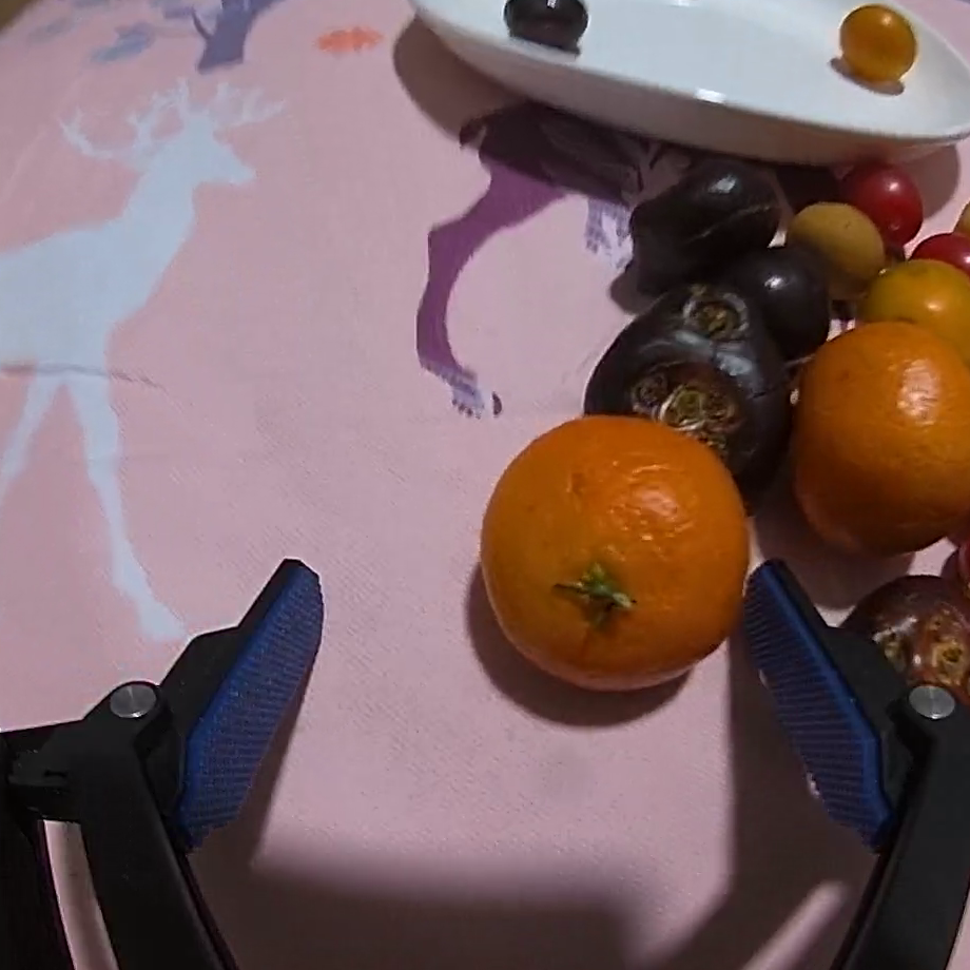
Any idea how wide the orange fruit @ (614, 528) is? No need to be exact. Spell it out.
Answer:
forty-two millimetres
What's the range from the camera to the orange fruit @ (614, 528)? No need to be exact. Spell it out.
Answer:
ninety millimetres
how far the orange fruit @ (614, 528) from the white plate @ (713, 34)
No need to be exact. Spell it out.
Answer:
two hundred seventy millimetres
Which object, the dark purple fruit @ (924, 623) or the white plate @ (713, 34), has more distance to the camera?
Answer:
the white plate
